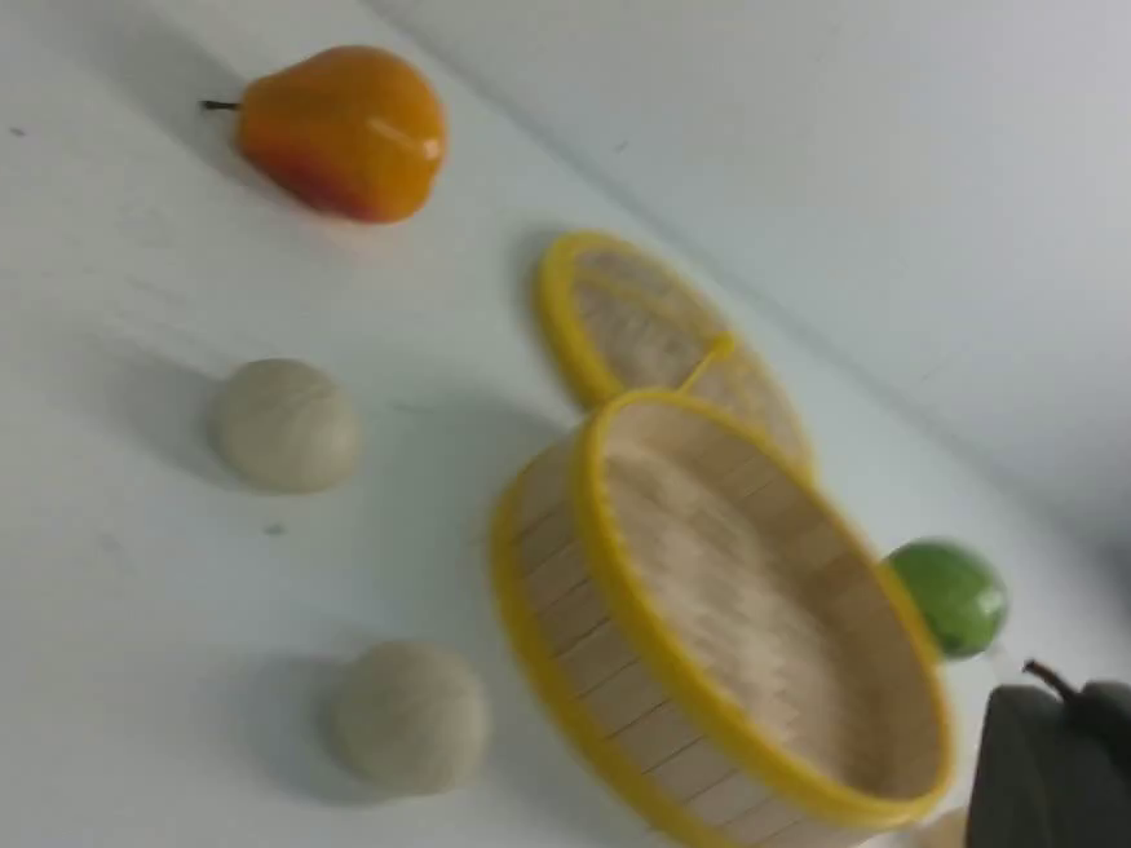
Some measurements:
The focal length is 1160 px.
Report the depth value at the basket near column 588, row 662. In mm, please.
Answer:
421 mm.
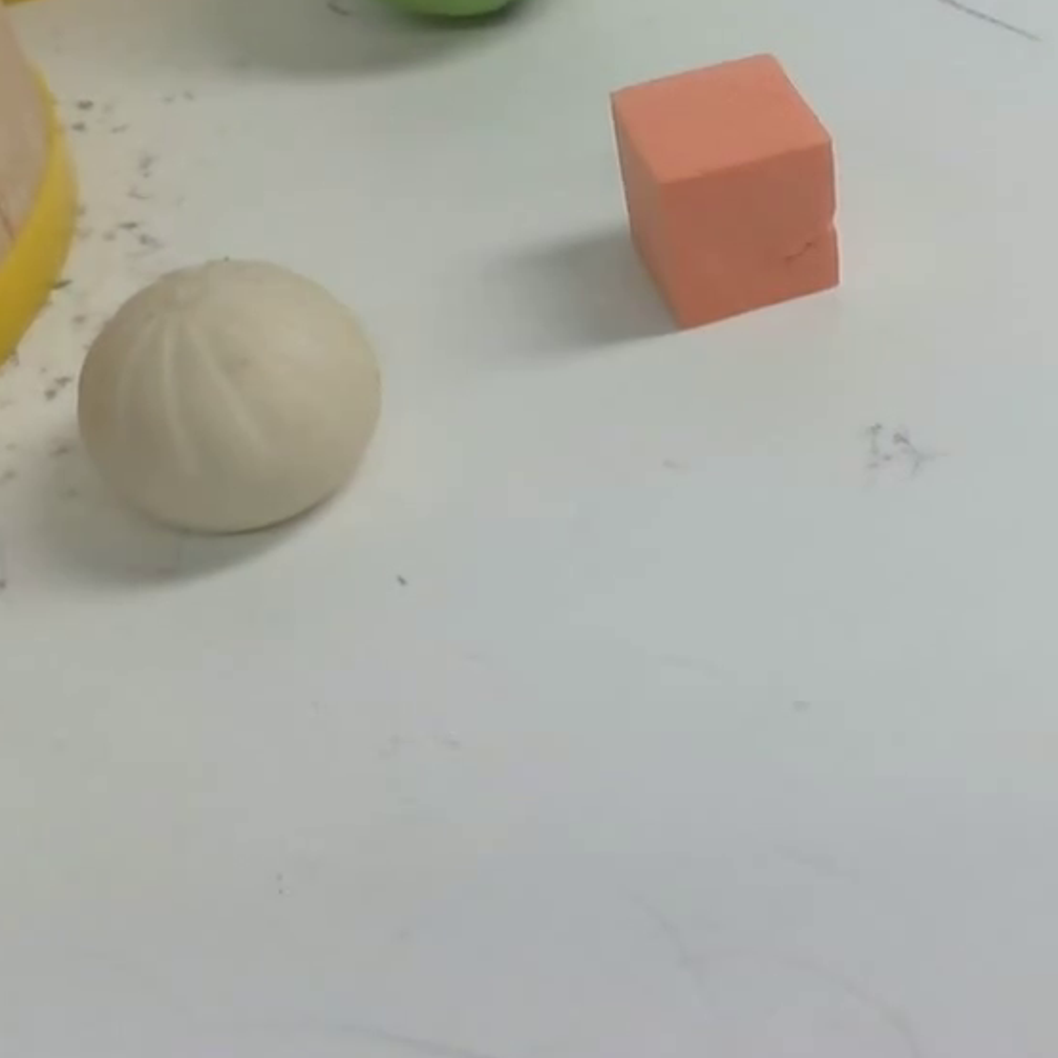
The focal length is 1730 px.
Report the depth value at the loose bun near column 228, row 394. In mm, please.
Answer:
282 mm.
